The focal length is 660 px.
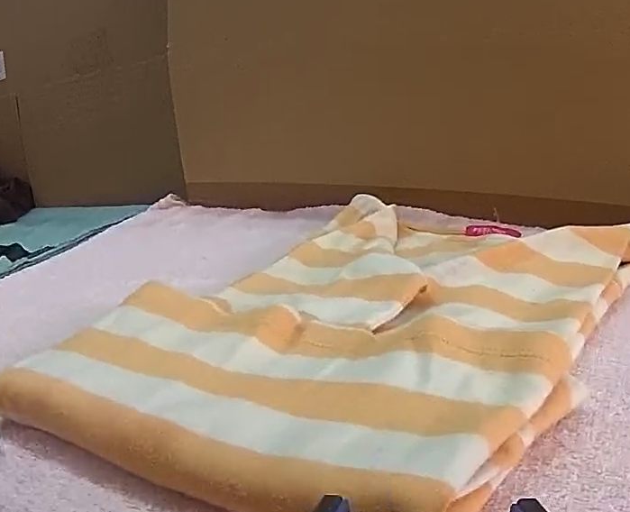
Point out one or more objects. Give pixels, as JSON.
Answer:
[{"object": "teal cloth", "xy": [60, 229]}]

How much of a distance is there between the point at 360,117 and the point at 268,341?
0.316 metres

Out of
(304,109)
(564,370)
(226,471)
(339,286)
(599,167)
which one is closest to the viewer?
(226,471)

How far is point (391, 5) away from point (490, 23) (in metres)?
0.084

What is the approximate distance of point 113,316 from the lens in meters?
0.330

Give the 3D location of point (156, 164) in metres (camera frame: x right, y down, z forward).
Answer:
(-0.182, -0.106, 0.750)

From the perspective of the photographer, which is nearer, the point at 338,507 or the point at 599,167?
the point at 338,507

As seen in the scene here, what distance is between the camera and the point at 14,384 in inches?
10.90

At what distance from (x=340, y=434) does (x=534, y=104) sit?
1.196 ft

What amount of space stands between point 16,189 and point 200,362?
0.717 m

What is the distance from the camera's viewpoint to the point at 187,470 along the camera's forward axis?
21.4cm

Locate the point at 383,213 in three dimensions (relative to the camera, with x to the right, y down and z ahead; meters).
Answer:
(0.051, -0.032, 0.504)

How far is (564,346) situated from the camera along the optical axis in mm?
259

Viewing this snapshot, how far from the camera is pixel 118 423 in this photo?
0.239 m

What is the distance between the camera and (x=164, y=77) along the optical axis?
0.707 metres

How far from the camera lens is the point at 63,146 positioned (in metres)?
0.825

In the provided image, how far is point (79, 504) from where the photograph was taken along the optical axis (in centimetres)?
22.4
